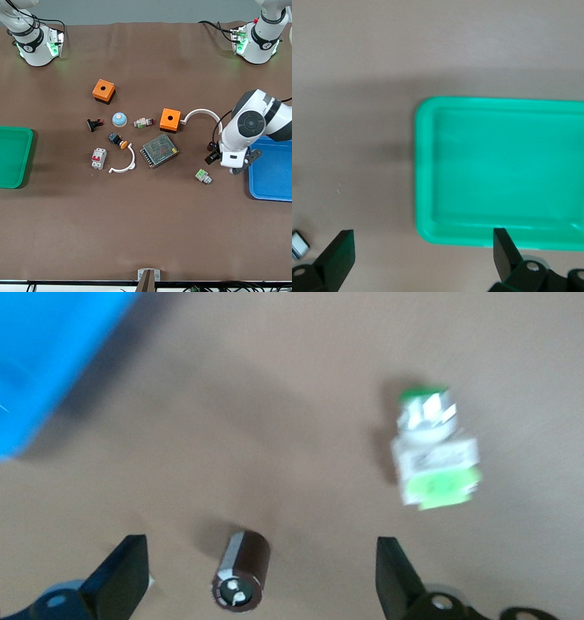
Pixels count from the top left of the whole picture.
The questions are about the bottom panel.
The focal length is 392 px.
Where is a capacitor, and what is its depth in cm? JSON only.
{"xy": [241, 570], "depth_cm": 21.7}
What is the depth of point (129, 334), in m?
0.234
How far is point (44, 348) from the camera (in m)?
0.239
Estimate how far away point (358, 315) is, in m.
0.221
